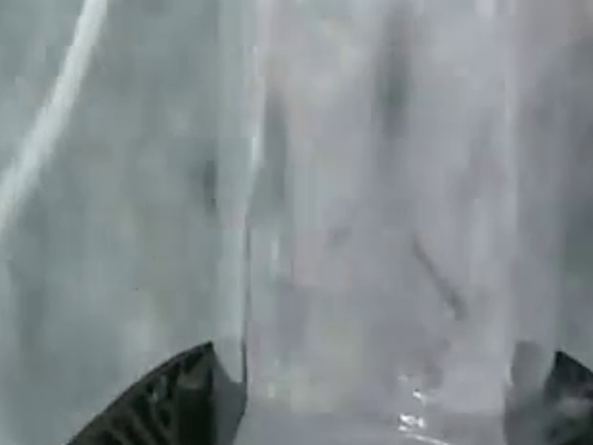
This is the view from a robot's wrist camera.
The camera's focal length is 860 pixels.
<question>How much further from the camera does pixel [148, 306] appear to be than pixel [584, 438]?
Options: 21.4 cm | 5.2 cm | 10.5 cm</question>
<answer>5.2 cm</answer>
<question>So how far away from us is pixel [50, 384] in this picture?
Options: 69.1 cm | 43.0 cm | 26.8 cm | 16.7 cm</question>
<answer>16.7 cm</answer>
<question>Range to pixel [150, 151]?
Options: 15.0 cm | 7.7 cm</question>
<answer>15.0 cm</answer>
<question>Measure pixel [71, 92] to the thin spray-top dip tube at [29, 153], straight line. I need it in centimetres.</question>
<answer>1.4 cm</answer>
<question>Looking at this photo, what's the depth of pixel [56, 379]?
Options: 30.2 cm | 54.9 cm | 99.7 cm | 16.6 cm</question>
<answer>16.6 cm</answer>
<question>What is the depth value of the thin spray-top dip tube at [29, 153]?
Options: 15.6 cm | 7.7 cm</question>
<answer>15.6 cm</answer>
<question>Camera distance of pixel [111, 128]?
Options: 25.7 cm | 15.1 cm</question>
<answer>15.1 cm</answer>
